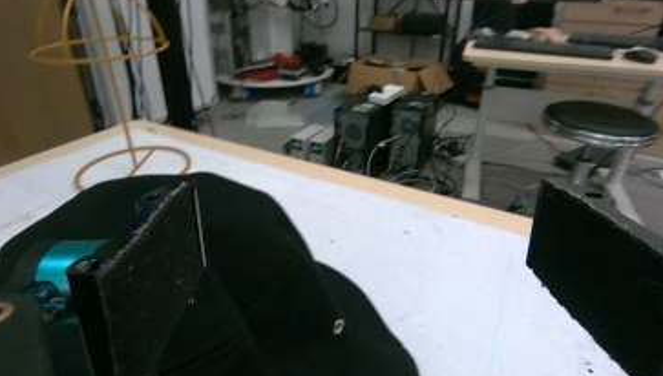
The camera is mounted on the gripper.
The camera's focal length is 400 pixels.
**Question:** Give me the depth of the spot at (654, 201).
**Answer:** 1699mm

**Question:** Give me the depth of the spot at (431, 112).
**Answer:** 1874mm

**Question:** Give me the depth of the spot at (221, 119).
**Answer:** 2603mm

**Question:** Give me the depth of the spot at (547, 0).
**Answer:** 1489mm

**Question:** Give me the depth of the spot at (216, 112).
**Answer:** 2744mm

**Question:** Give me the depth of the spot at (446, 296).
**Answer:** 372mm

